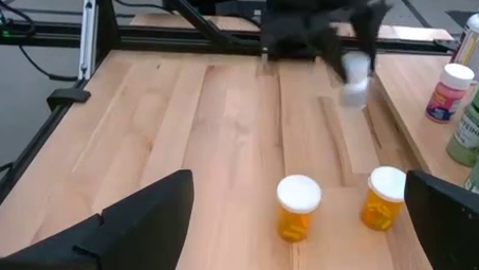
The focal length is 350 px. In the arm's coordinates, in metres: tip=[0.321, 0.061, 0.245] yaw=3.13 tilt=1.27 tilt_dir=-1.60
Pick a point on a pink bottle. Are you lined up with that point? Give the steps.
Pink bottle: at (450, 89)
Where the gripper would land if it went straight down: below the image
Offset right in the image ≈ 0.238 m
Offset up in the image ≈ 0.321 m
Image right, in the arm's axes = (cos(yaw), sin(yaw)) = (cos(3.13), sin(3.13)) = (-1.000, 0.012)
Image up, in the arm's axes = (-sin(yaw), cos(yaw)) = (-0.012, -1.000)
Move = offset right * image right + offset up * image up = 0.238 * (-1.000, 0.012) + 0.321 * (-0.012, -1.000) = (-0.242, -0.318) m
Goal = tip + move = (0.321, 0.061) + (-0.242, -0.318) = (0.079, -0.257) m
Distance to move = sqrt((-0.242)^2 + (-0.318)^2) = 0.400 m
Lined up (within 0.02 m)? 0.400 >= 0.02, so no
